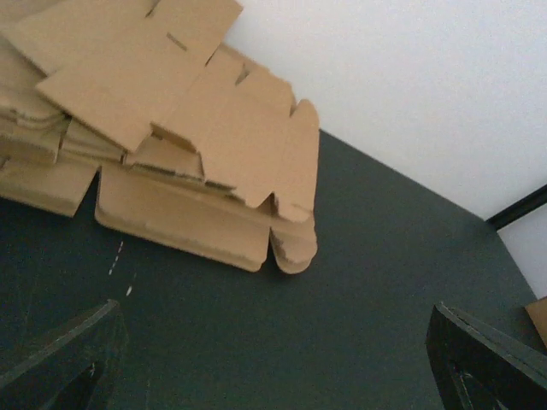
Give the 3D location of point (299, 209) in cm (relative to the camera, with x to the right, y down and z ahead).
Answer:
(2.8, 0.3, 37.3)

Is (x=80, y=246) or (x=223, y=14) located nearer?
(x=80, y=246)

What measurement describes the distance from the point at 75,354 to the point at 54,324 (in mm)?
177

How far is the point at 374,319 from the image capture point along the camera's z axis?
0.39 metres

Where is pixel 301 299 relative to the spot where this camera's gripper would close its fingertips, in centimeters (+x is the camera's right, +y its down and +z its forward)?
(2.7, 6.2, 25.1)

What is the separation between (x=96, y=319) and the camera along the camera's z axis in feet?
0.27

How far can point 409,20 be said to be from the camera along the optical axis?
526 mm

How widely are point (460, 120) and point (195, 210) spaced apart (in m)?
0.60

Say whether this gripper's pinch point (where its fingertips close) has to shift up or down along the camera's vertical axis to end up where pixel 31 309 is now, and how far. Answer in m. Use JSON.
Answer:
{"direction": "down", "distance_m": 0.032}

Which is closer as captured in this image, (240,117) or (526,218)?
(240,117)

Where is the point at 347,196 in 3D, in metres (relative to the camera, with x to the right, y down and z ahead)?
(0.114, -0.017, 0.528)

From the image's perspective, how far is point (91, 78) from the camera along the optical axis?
32.2cm

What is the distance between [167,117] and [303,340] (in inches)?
10.41

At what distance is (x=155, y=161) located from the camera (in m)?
0.30

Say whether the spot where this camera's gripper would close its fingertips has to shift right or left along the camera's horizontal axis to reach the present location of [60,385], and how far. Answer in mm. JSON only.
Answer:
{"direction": "left", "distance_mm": 45}

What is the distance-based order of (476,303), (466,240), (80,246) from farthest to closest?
(466,240)
(476,303)
(80,246)

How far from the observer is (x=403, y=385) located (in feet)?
1.16

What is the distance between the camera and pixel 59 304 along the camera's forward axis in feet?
0.73

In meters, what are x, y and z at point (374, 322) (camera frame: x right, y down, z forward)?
(0.116, 0.133, 0.388)

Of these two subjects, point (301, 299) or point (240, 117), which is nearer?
point (301, 299)

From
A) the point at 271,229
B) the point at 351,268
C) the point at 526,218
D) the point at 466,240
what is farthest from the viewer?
the point at 526,218

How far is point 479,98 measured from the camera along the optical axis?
25.03 inches

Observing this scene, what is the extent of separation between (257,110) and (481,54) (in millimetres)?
416

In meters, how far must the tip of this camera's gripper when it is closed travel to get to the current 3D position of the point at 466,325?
0.05

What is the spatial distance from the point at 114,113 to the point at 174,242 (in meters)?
0.13

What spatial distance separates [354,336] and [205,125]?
283 millimetres

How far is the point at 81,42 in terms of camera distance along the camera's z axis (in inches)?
13.39
